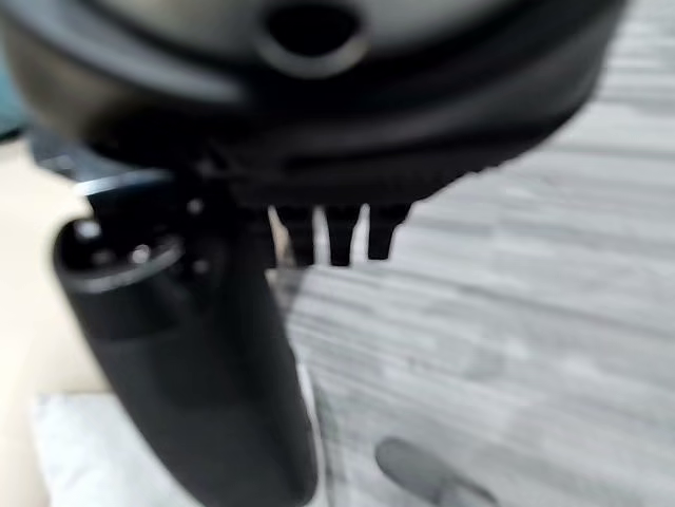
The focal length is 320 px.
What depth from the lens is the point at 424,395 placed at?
2.040 ft

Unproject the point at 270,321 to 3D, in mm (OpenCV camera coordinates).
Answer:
(-14, 12, 67)

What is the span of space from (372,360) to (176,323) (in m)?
0.663

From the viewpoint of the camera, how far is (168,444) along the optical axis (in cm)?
6.5

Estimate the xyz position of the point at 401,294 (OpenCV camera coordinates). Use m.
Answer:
(0.145, 0.067, 0.715)

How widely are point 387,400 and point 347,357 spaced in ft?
0.390

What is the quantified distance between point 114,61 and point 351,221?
9.1 cm

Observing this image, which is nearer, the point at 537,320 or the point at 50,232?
the point at 50,232

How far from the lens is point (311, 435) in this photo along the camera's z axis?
0.091m

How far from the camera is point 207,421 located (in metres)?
0.063

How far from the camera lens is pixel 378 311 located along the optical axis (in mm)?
714

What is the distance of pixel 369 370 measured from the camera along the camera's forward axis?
0.670 m

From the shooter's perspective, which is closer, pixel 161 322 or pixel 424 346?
pixel 161 322

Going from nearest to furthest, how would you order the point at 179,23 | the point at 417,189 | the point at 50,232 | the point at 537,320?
the point at 179,23 < the point at 417,189 < the point at 50,232 < the point at 537,320

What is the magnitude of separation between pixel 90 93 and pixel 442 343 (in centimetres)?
68.7

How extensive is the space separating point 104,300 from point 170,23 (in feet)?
0.122

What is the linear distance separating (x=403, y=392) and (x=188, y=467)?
623 millimetres

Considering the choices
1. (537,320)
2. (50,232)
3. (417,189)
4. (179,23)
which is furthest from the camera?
(537,320)

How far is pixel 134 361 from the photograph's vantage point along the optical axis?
0.169 feet

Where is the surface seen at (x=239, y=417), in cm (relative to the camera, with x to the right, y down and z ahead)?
(-2.0, 3.2, 6.6)

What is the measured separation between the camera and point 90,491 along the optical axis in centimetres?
32.4

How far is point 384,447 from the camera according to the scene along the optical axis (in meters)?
0.602

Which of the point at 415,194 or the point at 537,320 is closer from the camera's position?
the point at 415,194
